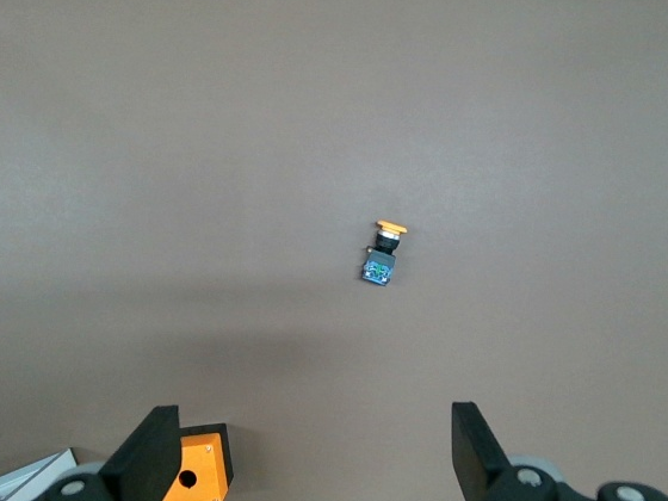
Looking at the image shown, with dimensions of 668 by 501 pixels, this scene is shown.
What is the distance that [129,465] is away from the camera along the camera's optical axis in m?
0.117

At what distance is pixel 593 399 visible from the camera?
59.9 cm

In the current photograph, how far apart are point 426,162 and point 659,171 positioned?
0.299m

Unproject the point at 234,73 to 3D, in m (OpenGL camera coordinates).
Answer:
(-0.127, 0.226, -0.588)

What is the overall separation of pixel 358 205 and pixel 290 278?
0.424ft

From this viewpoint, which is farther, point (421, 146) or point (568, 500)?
point (421, 146)

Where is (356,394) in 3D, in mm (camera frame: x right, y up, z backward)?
(30, -190, -613)

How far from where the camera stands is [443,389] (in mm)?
607

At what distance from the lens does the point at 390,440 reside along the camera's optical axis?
61.5cm

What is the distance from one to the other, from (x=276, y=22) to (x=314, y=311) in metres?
0.374

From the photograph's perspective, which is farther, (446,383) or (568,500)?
(446,383)

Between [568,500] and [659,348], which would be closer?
[568,500]

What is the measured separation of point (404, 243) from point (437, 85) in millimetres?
206

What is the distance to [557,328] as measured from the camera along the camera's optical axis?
0.595m

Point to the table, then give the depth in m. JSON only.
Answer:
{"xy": [310, 455], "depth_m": 0.622}

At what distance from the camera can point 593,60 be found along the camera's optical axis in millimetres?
568

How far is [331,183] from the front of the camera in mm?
594

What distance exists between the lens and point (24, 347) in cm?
62.5
